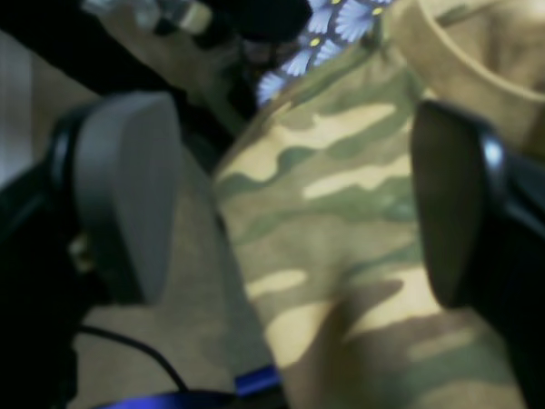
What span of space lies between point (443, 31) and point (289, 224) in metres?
0.085

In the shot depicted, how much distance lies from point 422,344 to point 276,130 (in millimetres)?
87

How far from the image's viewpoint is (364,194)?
17.0cm

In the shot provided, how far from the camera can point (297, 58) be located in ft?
0.926

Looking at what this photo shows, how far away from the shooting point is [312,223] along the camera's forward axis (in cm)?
16.8

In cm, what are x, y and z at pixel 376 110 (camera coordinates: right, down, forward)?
(3.8, -3.4, 17.7)

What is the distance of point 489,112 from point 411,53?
0.037m

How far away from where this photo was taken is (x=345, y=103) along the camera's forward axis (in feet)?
0.591

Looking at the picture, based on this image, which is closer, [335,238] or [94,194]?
[94,194]

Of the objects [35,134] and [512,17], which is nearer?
[512,17]

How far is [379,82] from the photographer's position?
0.582ft

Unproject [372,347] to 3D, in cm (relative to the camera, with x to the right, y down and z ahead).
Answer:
(3.0, 4.3, 15.2)

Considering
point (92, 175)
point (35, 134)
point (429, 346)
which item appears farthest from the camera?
point (35, 134)

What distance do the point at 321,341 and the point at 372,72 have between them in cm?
9.6

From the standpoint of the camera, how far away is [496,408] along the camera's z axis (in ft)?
0.450

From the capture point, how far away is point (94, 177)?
79 millimetres

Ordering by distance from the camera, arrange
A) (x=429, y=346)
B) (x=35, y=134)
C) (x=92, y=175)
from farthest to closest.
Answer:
(x=35, y=134)
(x=429, y=346)
(x=92, y=175)

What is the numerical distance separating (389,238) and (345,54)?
0.240 feet

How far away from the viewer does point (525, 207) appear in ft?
0.238

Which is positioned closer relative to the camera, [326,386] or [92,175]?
[92,175]

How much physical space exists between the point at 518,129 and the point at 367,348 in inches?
3.11

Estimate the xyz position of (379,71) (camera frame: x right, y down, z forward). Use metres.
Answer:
(0.039, -0.049, 0.178)

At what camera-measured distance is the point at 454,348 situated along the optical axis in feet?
0.480
